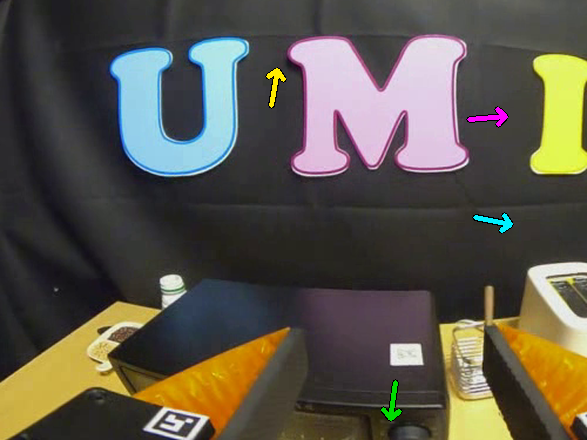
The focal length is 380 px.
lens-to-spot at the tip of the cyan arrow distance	74.5cm.
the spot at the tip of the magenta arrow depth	68.8cm.
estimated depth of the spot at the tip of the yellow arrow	74.0cm.
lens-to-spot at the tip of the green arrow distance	26.0cm.
